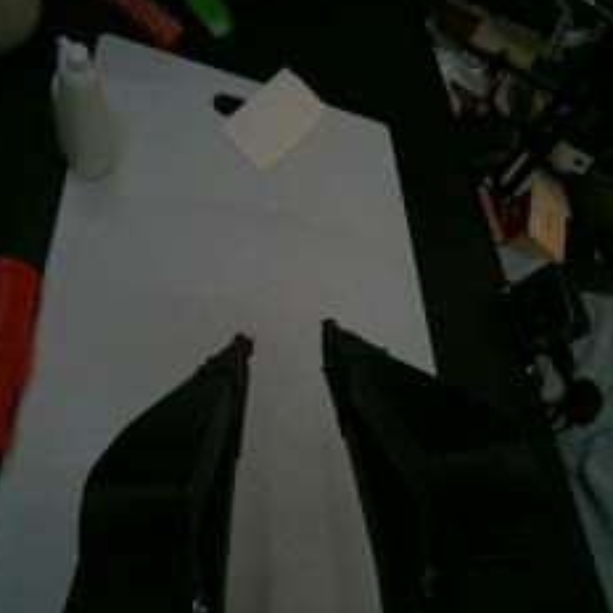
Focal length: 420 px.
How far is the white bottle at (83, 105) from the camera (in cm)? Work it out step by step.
Real size ≈ 2.8 cm
Opposite edges: (55, 113), (104, 101)
Size in the image = √((104 - 55)² + (113 - 101)²) = 50 px
Distance from the camera = focal length · real size / size in the image = 420 · 2.8 / 50 = 23.5 cm
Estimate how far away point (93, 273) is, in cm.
24.4
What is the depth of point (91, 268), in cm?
24.5
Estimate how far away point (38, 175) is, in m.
0.256
